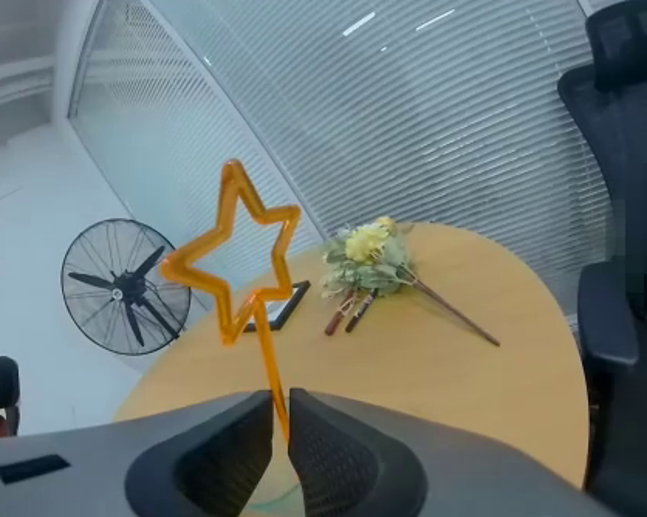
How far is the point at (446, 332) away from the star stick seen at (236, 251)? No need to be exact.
In the real scene, the point at (446, 332) and the star stick seen at (236, 251) are separated by 1031 mm, point to point.
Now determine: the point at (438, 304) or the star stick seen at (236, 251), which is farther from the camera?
Seen from the camera, of the point at (438, 304) and the star stick seen at (236, 251) the further one is the star stick seen at (236, 251).
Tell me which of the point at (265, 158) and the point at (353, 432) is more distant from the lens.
Of the point at (265, 158) and the point at (353, 432), the more distant from the viewpoint is the point at (265, 158).
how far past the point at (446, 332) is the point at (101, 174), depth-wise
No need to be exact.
Along the depth axis, the point at (101, 174) lies beyond the point at (446, 332) by 860 mm.
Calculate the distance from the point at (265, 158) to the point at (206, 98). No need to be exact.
A straight line from the point at (265, 158) to the point at (206, 98) would be 342 mm long.
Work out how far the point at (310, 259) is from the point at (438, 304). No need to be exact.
The segment joining the point at (310, 259) and the point at (438, 304) has a length of 459 mm.
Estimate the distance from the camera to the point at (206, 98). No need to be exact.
The z-distance from the camera to the point at (206, 98) is 722 mm.
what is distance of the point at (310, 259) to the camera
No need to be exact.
The camera is separated from the point at (310, 259) by 710 mm.
